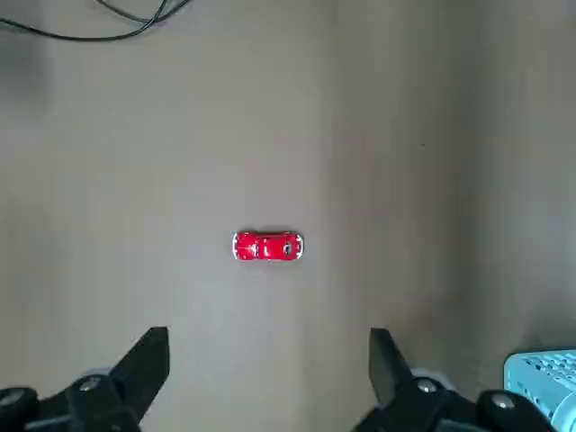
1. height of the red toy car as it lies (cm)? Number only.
2.7
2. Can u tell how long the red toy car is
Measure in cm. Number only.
11.8
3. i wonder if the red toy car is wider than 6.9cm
nope
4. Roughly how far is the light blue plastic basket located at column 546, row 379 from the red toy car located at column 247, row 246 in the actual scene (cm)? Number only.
50.0
